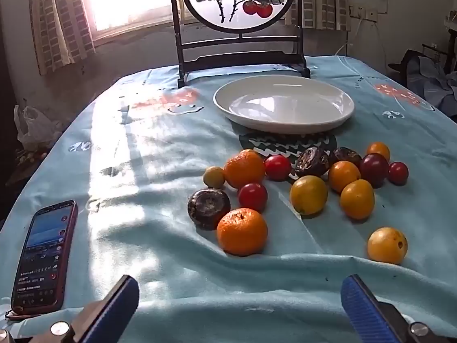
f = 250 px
Operator: Let me know whether one of the fruits exceeds 0.09 meters in width.
a) Yes b) No
Robot: b) No
Operator: What's farther from the viewpoint: the white plate or the fruits?
a) the fruits b) the white plate
Robot: b) the white plate
Operator: What depth would a depth sensor at the camera report for the phone?
a) 0.603 meters b) 0.364 meters c) 0.219 meters
Robot: c) 0.219 meters
